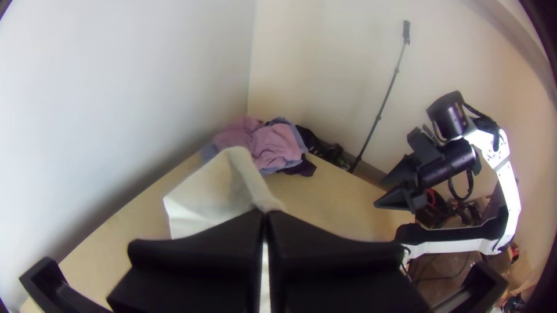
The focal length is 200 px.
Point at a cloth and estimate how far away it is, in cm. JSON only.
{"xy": [270, 141], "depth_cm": 55.6}
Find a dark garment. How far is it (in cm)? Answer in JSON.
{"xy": [304, 170], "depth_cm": 61.1}
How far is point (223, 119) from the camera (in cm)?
99.6
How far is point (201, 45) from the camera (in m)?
0.649
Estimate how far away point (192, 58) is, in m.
0.650
